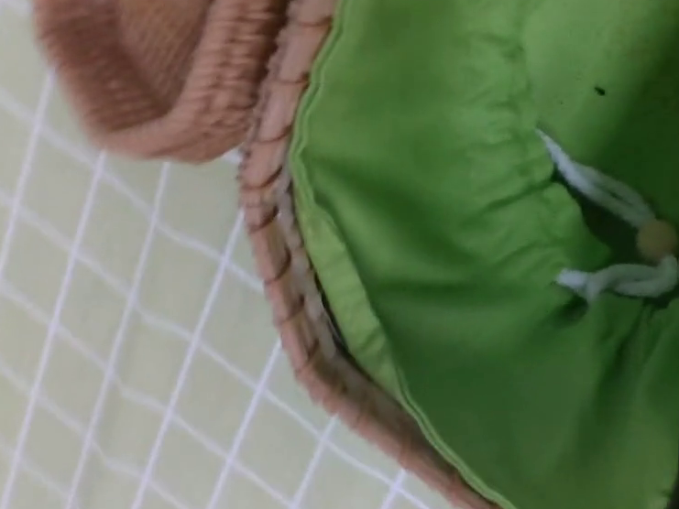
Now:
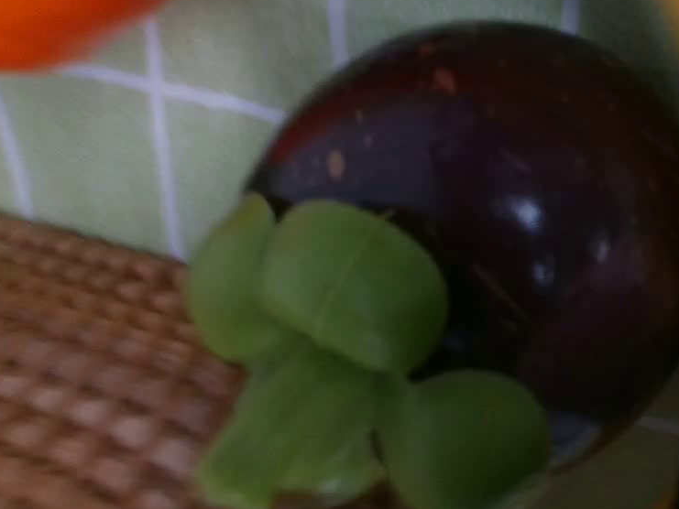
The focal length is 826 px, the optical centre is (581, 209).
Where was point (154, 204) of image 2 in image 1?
out of view
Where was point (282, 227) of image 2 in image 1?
out of view
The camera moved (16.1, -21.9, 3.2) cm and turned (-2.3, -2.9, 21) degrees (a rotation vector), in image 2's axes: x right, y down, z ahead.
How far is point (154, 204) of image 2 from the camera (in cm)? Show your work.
Same point in image 1: out of view, so can't triangulate
Depth ≈ 16.7 cm
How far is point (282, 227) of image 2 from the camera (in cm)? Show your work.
Same point in image 1: out of view, so can't triangulate
Depth ≈ 9.0 cm
